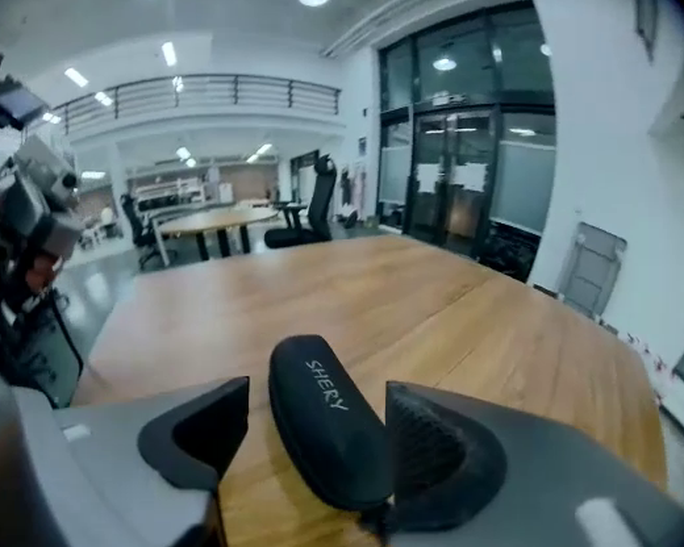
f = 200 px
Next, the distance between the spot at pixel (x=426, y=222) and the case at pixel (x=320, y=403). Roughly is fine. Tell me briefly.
About 3767 mm apart.
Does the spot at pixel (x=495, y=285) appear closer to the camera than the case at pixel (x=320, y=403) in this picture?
no
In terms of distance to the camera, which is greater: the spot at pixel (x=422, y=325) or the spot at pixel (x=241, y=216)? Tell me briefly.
The spot at pixel (x=241, y=216) sits farther back.
